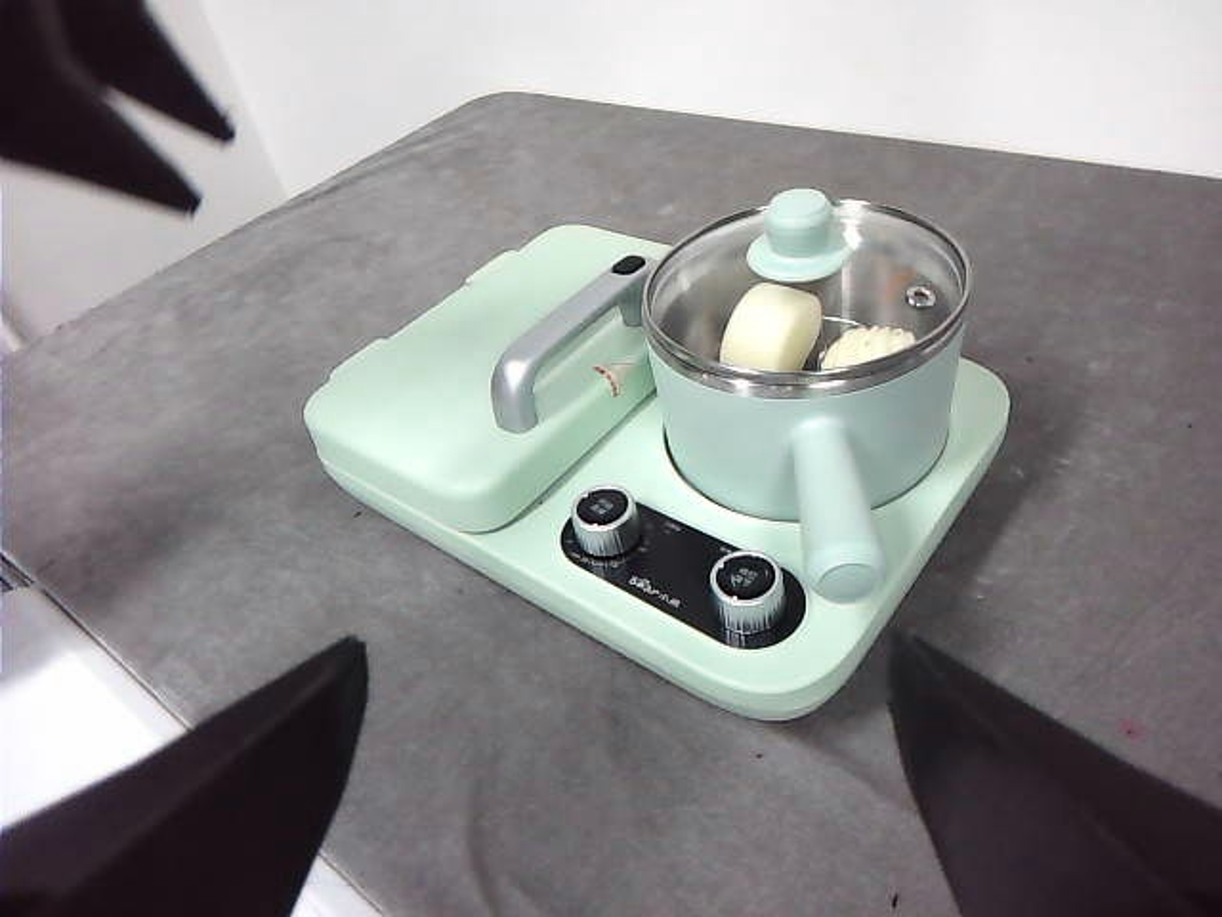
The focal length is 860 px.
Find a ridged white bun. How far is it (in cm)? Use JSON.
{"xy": [867, 346], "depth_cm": 41.1}
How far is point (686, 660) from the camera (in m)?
0.38
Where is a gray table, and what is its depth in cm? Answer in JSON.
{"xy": [289, 442], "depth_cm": 64.3}
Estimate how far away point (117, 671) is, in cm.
50.5
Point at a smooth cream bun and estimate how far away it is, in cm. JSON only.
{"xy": [768, 329], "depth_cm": 44.2}
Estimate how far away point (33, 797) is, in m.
0.45
